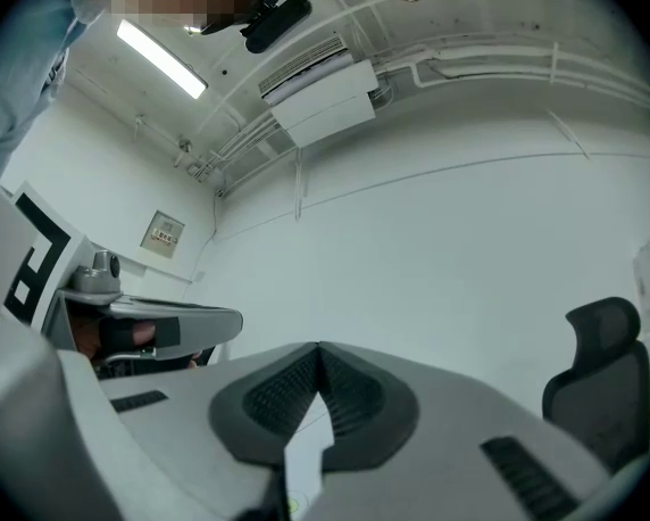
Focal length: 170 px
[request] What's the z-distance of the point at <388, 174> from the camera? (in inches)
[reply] approx. 42.4in
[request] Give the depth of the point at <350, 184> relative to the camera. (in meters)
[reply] approx. 1.202m
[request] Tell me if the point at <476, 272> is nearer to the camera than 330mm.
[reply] no
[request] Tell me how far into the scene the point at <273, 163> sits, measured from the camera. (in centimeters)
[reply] approx. 171.2cm
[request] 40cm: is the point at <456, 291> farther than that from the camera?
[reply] yes
